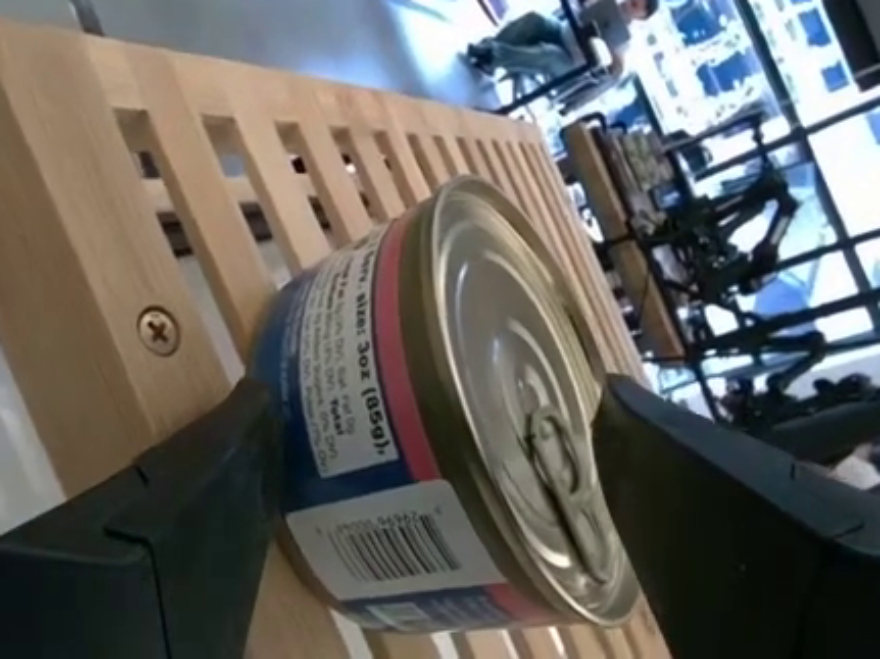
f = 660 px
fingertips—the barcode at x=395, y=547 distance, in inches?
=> Around 0.9 inches
